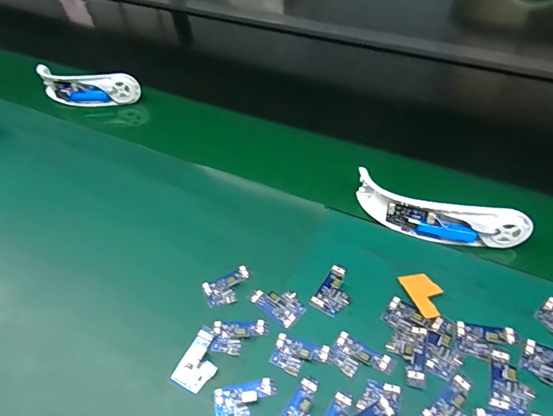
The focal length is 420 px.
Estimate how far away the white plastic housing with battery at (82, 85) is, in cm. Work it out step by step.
Edge pixels: (42, 82), (142, 93)
Actual size ~ 17.0 cm
Apparent size = sqrt((142 - 42)**2 + (93 - 82)**2) = 101 px
Distance from the camera = focal length * actual size / apparent size = 420 * 17.0 / 101 = 70.7 cm
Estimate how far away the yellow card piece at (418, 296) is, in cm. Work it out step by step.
Edge pixels: (409, 274), (439, 316)
Actual size ~ 5.3 cm
Apparent size = sqrt((439 - 409)**2 + (316 - 274)**2) = 52 px
Distance from the camera = focal length * actual size / apparent size = 420 * 5.3 / 52 = 42.8 cm
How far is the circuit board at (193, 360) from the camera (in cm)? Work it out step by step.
Edge pixels: (212, 332), (179, 385)
Actual size ~ 6.2 cm
Apparent size = sqrt((212 - 179)**2 + (385 - 332)**2) = 62 px
Distance from the camera = focal length * actual size / apparent size = 420 * 6.2 / 62 = 42.0 cm
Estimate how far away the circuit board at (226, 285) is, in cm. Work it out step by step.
Edge pixels: (203, 295), (251, 273)
Actual size ~ 5.8 cm
Apparent size = sqrt((251 - 203)**2 + (295 - 273)**2) = 53 px
Distance from the camera = focal length * actual size / apparent size = 420 * 5.8 / 53 = 46.0 cm
